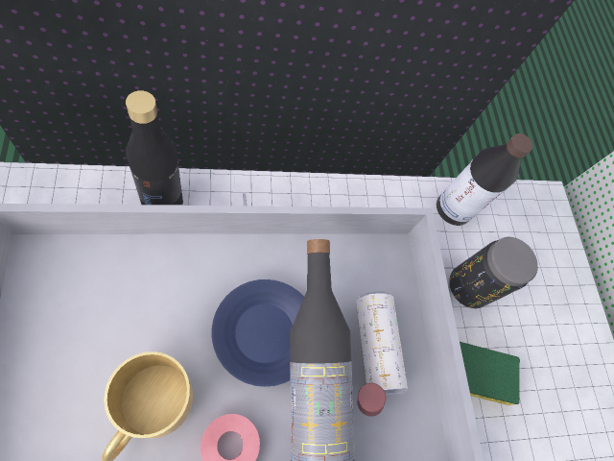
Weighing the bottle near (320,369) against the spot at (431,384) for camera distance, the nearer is the bottle near (320,369).
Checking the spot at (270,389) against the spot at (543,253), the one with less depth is the spot at (270,389).
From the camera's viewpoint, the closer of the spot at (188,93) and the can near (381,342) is the can near (381,342).
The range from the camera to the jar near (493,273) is 62 cm.
